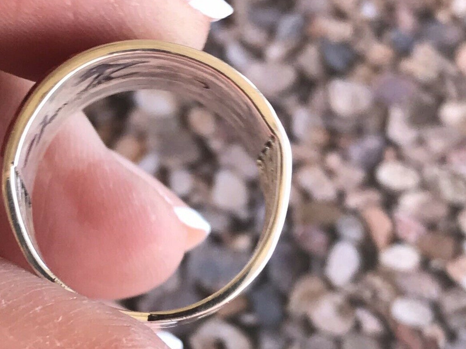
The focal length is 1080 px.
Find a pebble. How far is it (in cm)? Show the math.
Location: (222, 336)
Edges: (194, 332), (251, 346)
Span in pixels = sqrt((251 - 194)**2 + (346 - 332)**2) = 59 px
Real span ~ 1.2 cm
Distance from the camera = focal length * real span / span in pixels = 1080 * 1.2 / 59 = 22.0 cm
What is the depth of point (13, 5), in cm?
18.3
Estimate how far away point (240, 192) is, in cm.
23.7
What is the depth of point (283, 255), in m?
0.233
